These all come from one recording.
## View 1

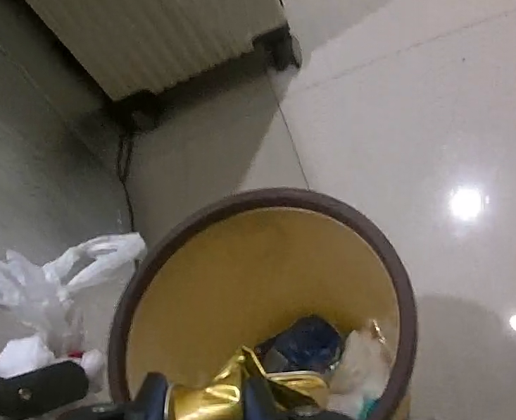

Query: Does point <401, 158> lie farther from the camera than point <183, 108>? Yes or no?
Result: No.
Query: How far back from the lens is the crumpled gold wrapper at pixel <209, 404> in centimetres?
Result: Approximately 12.3 cm.
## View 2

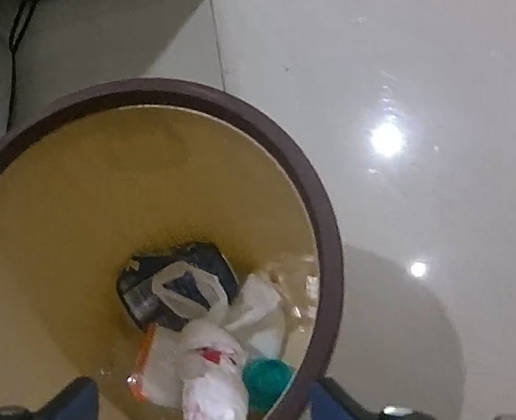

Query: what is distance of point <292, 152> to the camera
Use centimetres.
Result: Approximately 27.8 cm.
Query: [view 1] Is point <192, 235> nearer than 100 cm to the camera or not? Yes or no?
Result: Yes.
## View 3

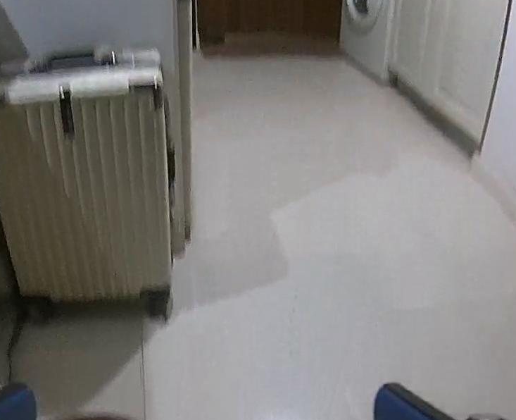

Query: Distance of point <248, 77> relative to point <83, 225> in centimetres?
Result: Approximately 177.9 cm.
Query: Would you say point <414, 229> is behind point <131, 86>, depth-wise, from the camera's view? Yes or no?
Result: Yes.
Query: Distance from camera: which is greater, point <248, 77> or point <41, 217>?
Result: Point <248, 77>.
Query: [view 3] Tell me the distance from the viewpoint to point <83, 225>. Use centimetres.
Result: Approximately 100.1 cm.
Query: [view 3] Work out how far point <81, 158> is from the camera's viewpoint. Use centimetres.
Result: Approximately 92.3 cm.
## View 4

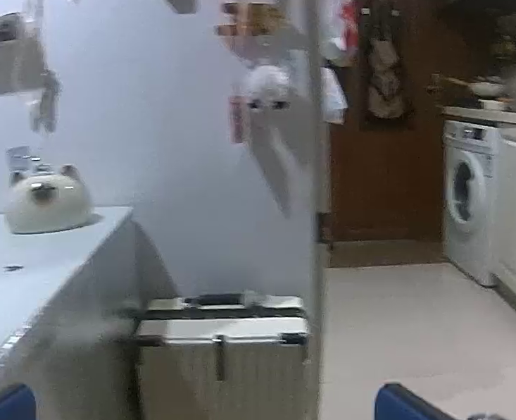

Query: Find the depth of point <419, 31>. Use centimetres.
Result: Approximately 311.0 cm.
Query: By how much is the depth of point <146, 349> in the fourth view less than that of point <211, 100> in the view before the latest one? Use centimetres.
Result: 132.2 cm.
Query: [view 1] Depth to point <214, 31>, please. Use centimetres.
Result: Approximately 83.8 cm.
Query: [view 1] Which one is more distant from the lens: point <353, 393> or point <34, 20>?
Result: Point <34, 20>.
